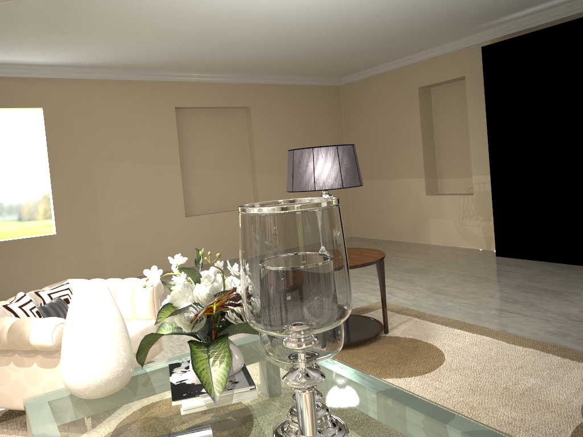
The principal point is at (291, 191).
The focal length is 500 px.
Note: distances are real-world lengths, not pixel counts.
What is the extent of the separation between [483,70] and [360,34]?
1303mm

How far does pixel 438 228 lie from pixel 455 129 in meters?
1.21

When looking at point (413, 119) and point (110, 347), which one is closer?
point (110, 347)

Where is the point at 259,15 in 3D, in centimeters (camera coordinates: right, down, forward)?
(-26, -146, 417)

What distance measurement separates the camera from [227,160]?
21.6ft

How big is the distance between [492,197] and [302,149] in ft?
9.82

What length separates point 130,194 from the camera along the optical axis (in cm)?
577

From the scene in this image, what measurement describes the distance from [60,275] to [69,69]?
2199 mm

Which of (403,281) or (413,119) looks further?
(413,119)

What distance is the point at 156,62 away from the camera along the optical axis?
552 centimetres

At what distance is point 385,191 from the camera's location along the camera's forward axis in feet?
22.5

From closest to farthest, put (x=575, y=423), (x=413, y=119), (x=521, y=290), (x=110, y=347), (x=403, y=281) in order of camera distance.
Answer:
(x=110, y=347) < (x=575, y=423) < (x=521, y=290) < (x=403, y=281) < (x=413, y=119)

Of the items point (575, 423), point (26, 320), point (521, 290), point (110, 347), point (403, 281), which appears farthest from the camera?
point (403, 281)

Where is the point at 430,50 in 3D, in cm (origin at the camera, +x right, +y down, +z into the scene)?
(164, -165, 593)

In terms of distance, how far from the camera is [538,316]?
3216 mm

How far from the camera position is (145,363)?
2.66 metres

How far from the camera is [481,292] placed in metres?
3.90

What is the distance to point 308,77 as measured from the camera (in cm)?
709

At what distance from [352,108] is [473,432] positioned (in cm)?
435

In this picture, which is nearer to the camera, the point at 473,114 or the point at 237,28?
the point at 237,28

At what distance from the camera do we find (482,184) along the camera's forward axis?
18.2 ft

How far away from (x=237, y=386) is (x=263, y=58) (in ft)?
15.2

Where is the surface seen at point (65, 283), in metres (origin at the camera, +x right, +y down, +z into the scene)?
(-1.23, 0.50, 2.76)
